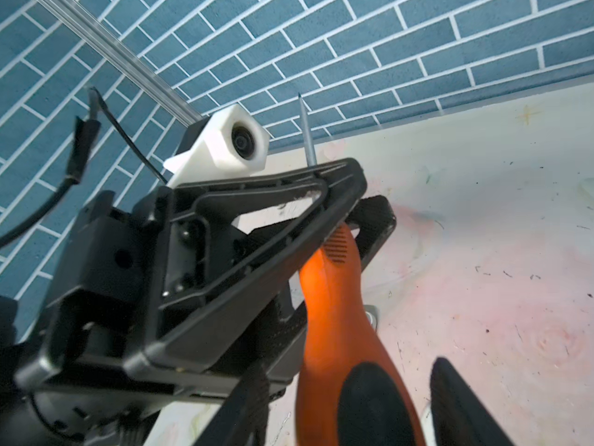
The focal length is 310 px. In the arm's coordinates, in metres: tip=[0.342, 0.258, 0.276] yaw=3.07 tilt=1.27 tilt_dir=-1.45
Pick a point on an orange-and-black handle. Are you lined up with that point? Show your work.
Orange-and-black handle: pixel (356, 420)
Going straight down, the gripper lands at: (341, 376)
Error right in the image ~ 0.012 m
Error up in the image ~ -0.013 m
Image right, in the arm's axes = (cos(yaw), sin(yaw)) = (cos(3.07), sin(3.07)) = (-0.997, 0.072)
Image up, in the arm's axes = (-sin(yaw), cos(yaw)) = (-0.072, -0.997)
Move = error right * image right + error up * image up = 0.012 * (-0.997, 0.072) + (-0.013) * (-0.072, -0.997) = (-0.011, 0.014) m
New position = tip + move = (0.342, 0.258) + (-0.011, 0.014) = (0.331, 0.272) m
Distance to move = sqrt((-0.011)**2 + 0.014**2) = 0.018 m
Lined up (within 0.02 m)? 0.018 < 0.02, so yes
